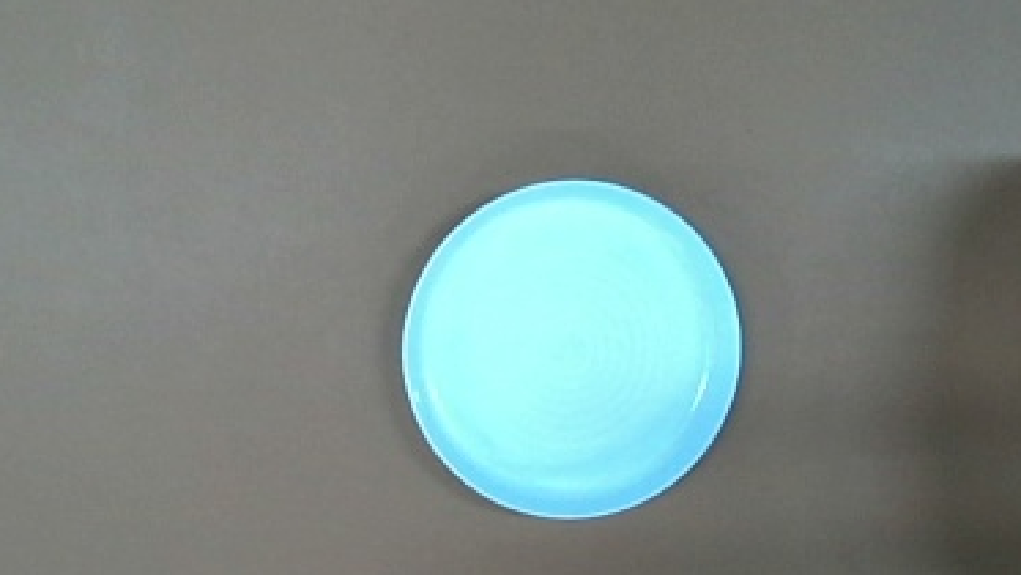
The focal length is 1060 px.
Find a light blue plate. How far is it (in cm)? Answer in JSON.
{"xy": [576, 329], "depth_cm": 59.5}
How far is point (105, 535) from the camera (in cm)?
61.3
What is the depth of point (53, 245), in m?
0.590
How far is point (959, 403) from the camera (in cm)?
60.7
